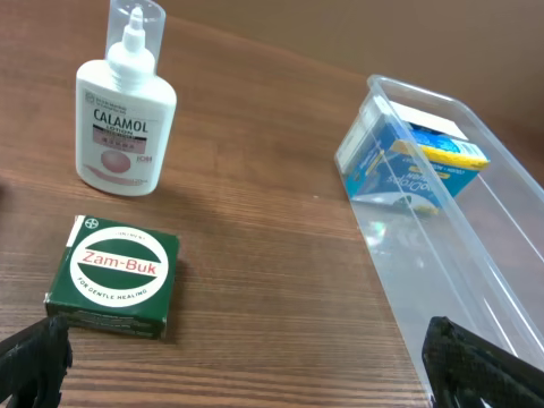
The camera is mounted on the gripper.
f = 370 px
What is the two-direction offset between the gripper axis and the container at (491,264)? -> right 14.6 cm; down 5.6 cm
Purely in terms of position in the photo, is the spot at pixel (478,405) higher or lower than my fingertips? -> lower
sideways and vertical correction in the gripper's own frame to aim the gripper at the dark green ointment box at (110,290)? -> left 7.7 cm; down 6.2 cm
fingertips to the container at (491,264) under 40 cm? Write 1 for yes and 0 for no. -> 1
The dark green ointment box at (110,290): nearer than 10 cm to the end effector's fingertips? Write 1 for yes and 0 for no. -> 0
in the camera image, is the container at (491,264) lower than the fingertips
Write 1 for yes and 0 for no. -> 0
